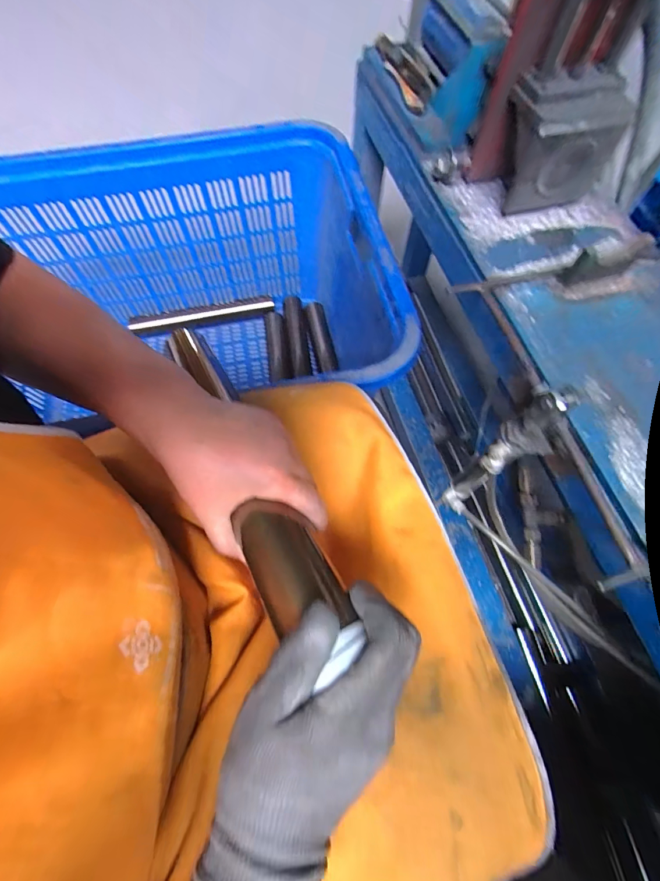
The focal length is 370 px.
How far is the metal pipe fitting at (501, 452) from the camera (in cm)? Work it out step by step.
Opposite edges: (449, 506), (574, 393)
Actual size ~ 18.1 cm
Size in the image = sqrt((574 - 449)**2 + (506 - 393)**2) = 169 px
Distance from the camera = focal length * actual size / size in the image = 370 * 18.1 / 169 = 39.6 cm
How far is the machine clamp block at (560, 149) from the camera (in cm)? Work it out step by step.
Opposite edges: (563, 71), (562, 206)
Actual size ~ 14.2 cm
Size in the image = sqrt((563 - 562)**2 + (206 - 71)**2) = 135 px
Distance from the camera = focal length * actual size / size in the image = 370 * 14.2 / 135 = 38.9 cm
